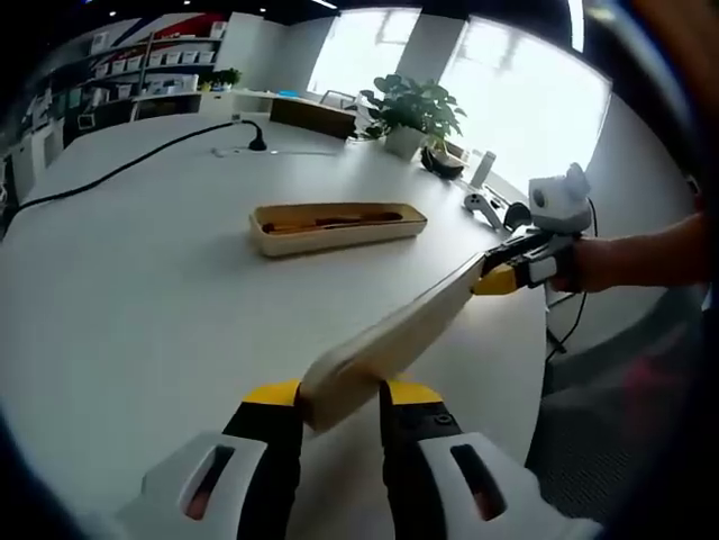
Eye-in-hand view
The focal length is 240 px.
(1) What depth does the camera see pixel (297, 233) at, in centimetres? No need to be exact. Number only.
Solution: 20
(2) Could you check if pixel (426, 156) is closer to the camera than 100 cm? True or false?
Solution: true
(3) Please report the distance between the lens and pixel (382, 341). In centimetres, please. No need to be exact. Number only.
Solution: 11
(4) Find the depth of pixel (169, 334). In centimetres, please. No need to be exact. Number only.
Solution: 12
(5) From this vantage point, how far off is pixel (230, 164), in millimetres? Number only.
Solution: 320
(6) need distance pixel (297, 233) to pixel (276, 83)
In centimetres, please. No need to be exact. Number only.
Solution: 509
